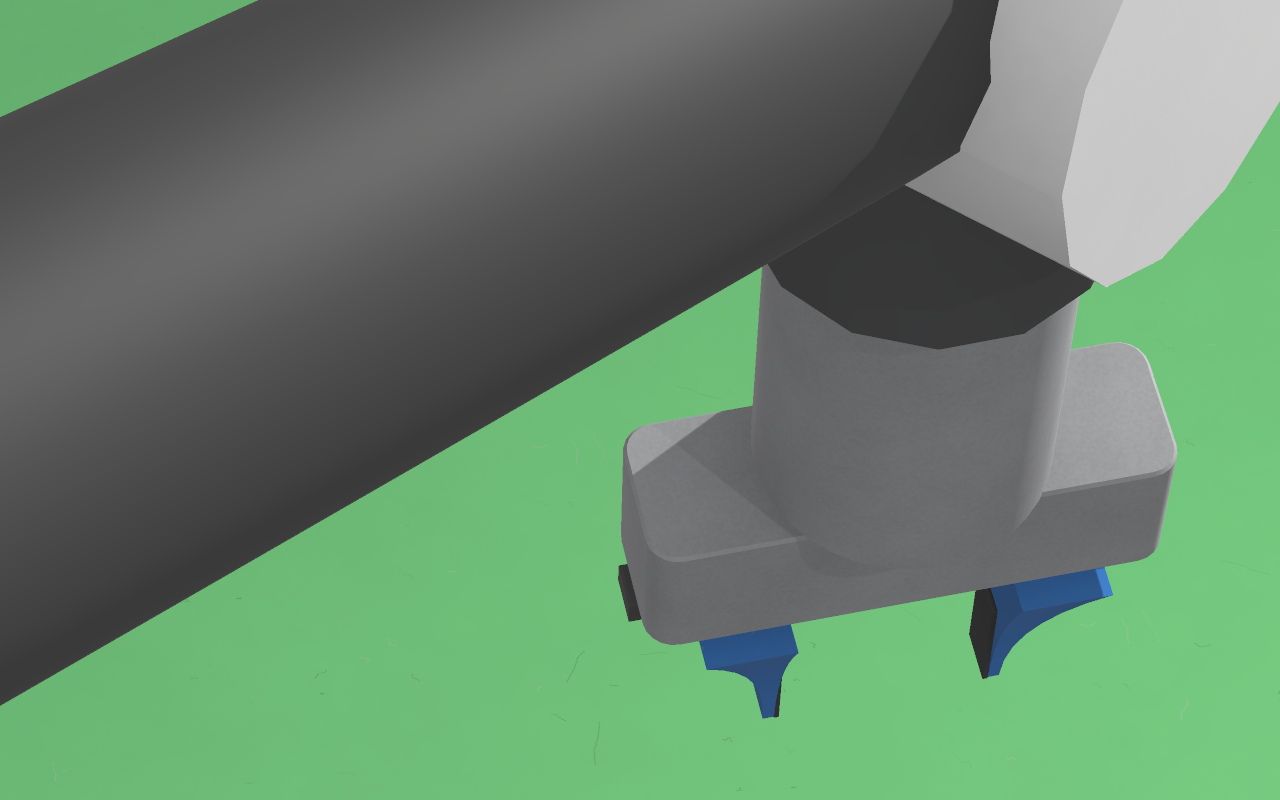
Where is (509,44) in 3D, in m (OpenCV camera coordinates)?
(-0.016, -0.045, 0.611)

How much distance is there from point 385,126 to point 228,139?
2.3cm

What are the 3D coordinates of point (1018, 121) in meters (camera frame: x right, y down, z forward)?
(0.053, -0.039, 0.682)

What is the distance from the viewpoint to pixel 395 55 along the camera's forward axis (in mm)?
600

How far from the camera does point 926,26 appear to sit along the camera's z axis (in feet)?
2.178

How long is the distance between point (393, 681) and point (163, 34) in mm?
458

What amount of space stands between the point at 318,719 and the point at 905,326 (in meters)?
1.516

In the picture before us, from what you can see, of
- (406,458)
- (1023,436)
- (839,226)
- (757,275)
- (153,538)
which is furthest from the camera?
(757,275)

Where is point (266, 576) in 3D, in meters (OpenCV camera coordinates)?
(-0.177, 0.084, 2.315)

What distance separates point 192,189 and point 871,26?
122 mm

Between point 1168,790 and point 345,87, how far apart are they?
1.674 m

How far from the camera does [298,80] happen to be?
0.591m

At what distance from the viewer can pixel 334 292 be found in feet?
1.893

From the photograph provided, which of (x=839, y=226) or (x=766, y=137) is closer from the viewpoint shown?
(x=766, y=137)

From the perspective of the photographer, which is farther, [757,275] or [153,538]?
[757,275]

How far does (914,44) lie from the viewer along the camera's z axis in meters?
0.663

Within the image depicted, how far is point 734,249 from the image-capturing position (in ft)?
2.114

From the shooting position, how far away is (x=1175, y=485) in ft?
7.721

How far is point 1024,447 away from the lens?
81.1 centimetres

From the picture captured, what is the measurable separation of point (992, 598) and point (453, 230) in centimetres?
31.9

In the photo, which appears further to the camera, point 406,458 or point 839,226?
point 839,226

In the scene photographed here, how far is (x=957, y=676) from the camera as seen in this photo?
2274mm

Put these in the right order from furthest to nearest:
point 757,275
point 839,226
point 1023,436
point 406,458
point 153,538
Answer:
point 757,275, point 1023,436, point 839,226, point 406,458, point 153,538
